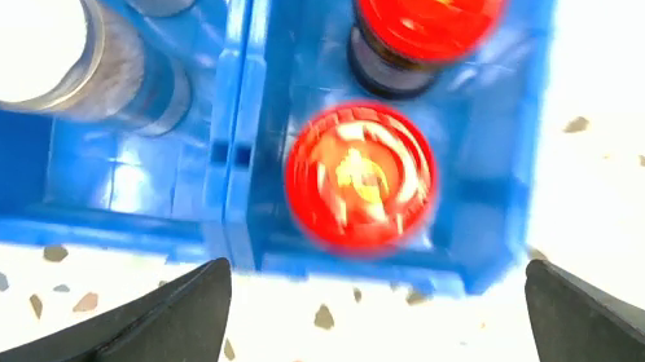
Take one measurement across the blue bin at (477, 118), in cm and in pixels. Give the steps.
Physical span: about 14.5 cm
Edge pixels: (245, 60), (540, 98)
Apparent span = sqrt((540 - 245)^2 + (98 - 60)^2) = 297 px
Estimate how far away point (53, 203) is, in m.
0.334
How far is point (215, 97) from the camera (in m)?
0.240
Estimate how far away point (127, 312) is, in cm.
10.4
